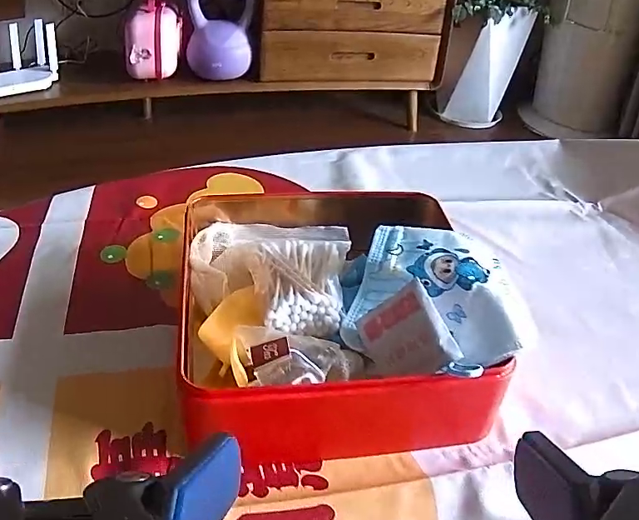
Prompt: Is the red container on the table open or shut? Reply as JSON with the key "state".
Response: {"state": "open"}

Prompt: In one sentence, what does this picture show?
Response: A robot gripper's view of a cloth-covered table holding a red container of small household items, with a wooden cabinet and potted plant in the background.

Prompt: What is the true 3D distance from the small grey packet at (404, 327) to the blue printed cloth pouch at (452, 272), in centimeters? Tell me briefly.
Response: About 4.7 cm.

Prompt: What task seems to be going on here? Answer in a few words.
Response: Picking or sorting small items

